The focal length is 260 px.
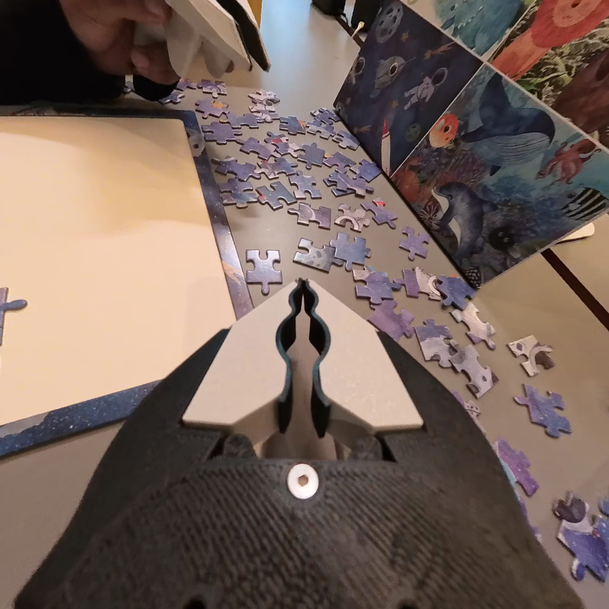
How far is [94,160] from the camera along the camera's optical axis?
0.221 metres

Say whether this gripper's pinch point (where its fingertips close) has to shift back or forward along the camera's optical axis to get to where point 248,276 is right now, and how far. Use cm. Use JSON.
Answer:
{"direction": "forward", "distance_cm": 4.2}

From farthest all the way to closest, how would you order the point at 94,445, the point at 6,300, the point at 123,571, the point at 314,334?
1. the point at 6,300
2. the point at 94,445
3. the point at 314,334
4. the point at 123,571

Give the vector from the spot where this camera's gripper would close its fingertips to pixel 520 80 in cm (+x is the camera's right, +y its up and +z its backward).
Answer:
(16.4, 15.6, -4.2)

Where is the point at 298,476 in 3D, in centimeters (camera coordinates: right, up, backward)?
(-0.1, -3.5, -5.2)

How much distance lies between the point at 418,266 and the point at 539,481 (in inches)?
6.64

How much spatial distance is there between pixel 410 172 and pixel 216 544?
313mm

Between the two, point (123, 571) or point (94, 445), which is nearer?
point (123, 571)

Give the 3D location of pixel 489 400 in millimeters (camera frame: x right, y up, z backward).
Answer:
(132, -69, -182)

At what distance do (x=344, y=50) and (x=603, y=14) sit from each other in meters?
0.413

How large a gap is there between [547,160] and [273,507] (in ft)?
0.885

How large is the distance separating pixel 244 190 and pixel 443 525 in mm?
257

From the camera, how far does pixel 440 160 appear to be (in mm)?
244

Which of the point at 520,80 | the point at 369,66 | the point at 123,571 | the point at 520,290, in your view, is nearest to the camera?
the point at 123,571

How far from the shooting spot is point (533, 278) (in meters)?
0.255

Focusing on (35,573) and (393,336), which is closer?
(35,573)

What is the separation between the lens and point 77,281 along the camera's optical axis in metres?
0.167

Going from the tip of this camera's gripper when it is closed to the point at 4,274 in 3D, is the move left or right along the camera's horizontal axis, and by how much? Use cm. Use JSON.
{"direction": "left", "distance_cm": 18.8}

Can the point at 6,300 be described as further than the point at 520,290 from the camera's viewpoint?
No

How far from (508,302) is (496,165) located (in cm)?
11.8

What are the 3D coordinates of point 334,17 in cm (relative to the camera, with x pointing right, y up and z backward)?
(6.2, 59.5, -53.1)

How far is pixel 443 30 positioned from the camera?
231 millimetres

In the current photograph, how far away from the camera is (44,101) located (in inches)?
9.80

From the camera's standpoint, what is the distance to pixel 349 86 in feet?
1.040

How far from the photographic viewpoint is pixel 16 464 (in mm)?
121

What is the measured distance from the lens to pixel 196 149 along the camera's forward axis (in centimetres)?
25.2

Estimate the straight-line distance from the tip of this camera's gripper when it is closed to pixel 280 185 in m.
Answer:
0.144
